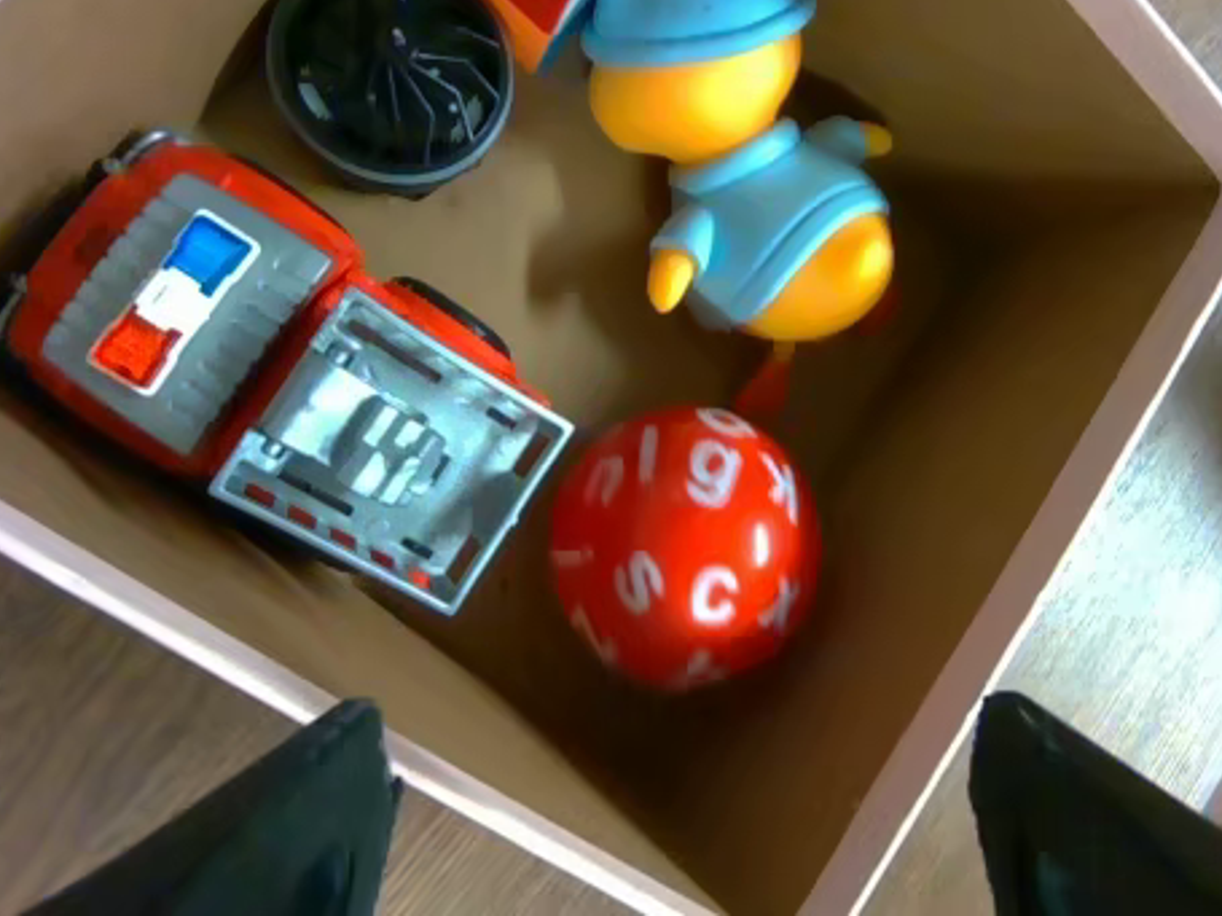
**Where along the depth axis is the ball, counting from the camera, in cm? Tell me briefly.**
Somewhere near 19.4 centimeters.

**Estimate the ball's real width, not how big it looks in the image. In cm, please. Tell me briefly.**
Around 6.4 centimeters across.

